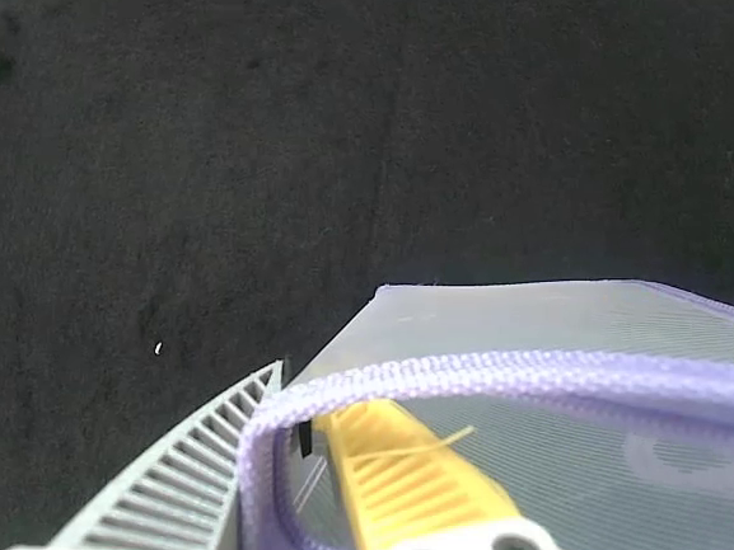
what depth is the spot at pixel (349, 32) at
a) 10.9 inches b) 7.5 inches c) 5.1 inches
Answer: a) 10.9 inches
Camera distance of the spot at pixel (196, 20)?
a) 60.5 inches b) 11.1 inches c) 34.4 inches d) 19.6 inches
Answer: b) 11.1 inches
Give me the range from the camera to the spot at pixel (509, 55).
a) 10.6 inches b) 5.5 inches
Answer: a) 10.6 inches
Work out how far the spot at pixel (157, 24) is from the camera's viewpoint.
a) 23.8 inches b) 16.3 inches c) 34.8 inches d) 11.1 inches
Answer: d) 11.1 inches
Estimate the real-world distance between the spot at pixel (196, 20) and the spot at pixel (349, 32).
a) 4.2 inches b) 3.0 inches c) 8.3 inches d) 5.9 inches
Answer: b) 3.0 inches
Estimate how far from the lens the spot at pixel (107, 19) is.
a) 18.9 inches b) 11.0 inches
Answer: b) 11.0 inches
